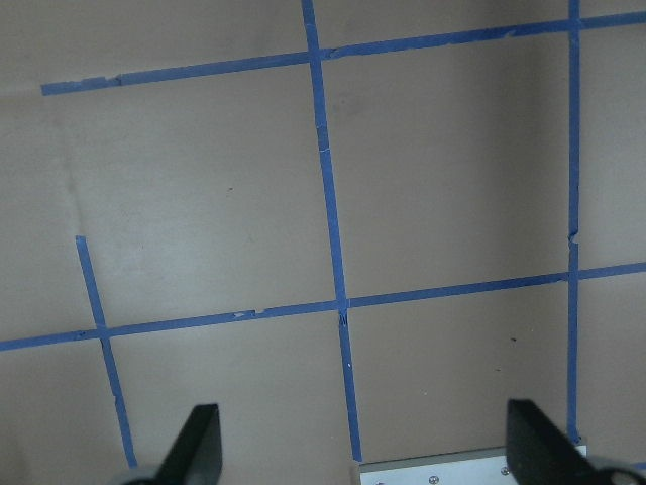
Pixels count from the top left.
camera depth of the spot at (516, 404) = 13.8cm.
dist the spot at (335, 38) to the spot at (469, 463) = 46.1cm.
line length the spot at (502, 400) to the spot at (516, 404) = 41.5cm.
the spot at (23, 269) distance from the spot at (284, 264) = 25.7cm.
